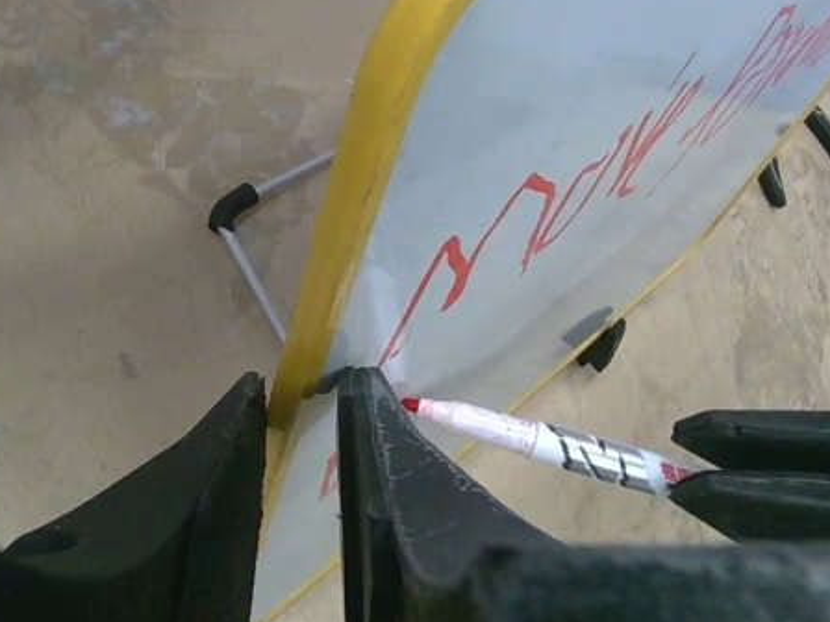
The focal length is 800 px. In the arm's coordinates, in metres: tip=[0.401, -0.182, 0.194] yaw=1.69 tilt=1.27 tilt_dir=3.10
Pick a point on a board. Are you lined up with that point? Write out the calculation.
Board: at (641, 2)
Going straight down, the gripper lands at: (314, 381)
Gap right in the image ~ 0.026 m
Gap up in the image ~ 0.052 m
Image right, in the arm's axes = (cos(yaw), sin(yaw)) = (cos(1.69), sin(1.69)) = (-0.119, 0.993)
Image up, in the arm's axes = (-sin(yaw), cos(yaw)) = (-0.993, -0.119)
Move = gap right * image right + gap up * image up = 0.026 * (-0.119, 0.993) + 0.052 * (-0.993, -0.119) = (-0.055, 0.020) m
New position = tip + move = (0.401, -0.182) + (-0.055, 0.020) = (0.346, -0.162) m
Length of the move = sqrt((-0.055)**2 + 0.020**2) = 0.059 m
Lined up (within 0.02 m)? 0.059 >= 0.02, so no
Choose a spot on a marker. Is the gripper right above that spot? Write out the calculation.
Marker: at (571, 448)
Going straight down, the gripper lands at: (314, 381)
Gap right in the image ~ 0.074 m
Gap up in the image ~ -0.005 m
Image right, in the arm's axes = (cos(yaw), sin(yaw)) = (cos(1.69), sin(1.69)) = (-0.119, 0.993)
Image up, in the arm's axes = (-sin(yaw), cos(yaw)) = (-0.993, -0.119)
Move = gap right * image right + gap up * image up = 0.074 * (-0.119, 0.993) + (-0.005) * (-0.993, -0.119) = (-0.004, 0.074) m
New position = tip + move = (0.401, -0.182) + (-0.004, 0.074) = (0.397, -0.108) m
Length of the move = sqrt((-0.004)**2 + 0.074**2) = 0.074 m
Lined up (within 0.02 m)? 0.074 >= 0.02, so no
